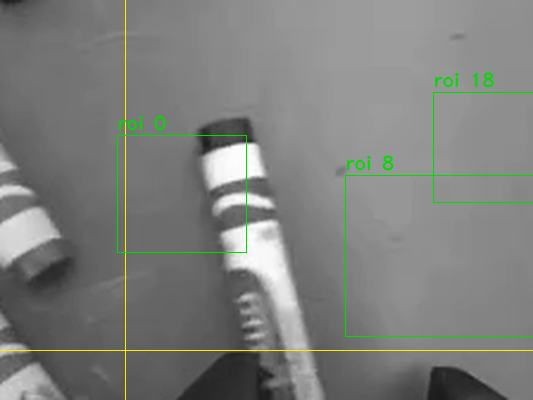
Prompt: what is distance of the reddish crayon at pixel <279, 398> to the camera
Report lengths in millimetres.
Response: 107 mm

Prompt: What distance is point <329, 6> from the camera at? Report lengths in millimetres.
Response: 122 mm

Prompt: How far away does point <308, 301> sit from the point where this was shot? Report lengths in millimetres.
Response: 115 mm

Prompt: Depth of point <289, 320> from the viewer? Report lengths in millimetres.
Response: 109 mm

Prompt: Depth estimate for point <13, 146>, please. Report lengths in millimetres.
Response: 116 mm

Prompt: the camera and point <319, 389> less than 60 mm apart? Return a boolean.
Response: false

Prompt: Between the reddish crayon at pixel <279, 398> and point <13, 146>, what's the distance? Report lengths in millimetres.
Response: 54 mm

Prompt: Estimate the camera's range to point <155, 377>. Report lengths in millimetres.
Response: 112 mm

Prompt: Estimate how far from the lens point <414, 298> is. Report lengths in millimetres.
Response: 116 mm

